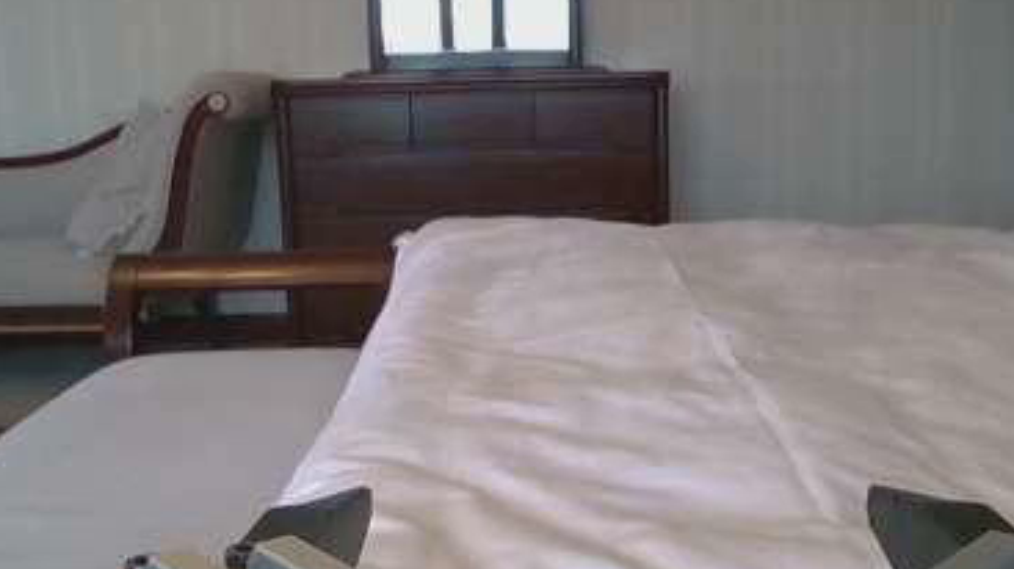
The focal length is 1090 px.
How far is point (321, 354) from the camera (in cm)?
164.8
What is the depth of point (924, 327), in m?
0.960
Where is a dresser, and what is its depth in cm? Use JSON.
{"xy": [382, 156], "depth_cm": 317.0}
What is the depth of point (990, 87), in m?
3.709
